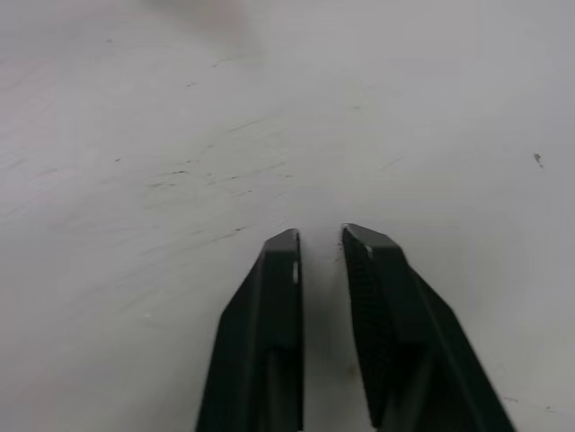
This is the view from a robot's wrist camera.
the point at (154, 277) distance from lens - 3.6 inches.
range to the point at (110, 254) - 3.6 inches.
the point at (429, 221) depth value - 4.2 inches.
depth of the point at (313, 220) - 4.1 inches.
